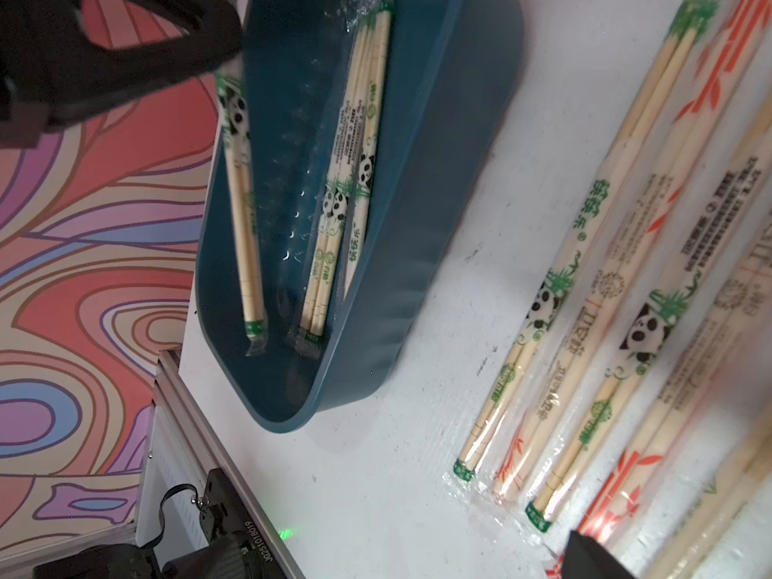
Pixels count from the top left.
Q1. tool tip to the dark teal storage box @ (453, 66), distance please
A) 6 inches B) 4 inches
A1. A

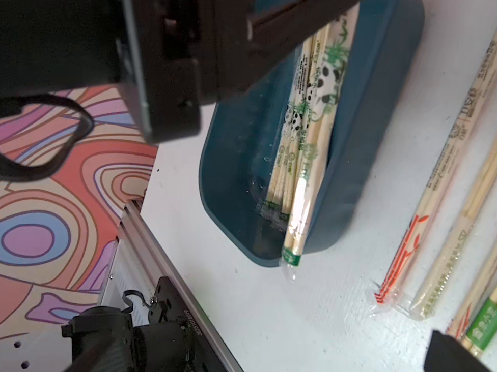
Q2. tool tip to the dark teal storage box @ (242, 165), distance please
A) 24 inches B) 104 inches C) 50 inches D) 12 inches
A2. D

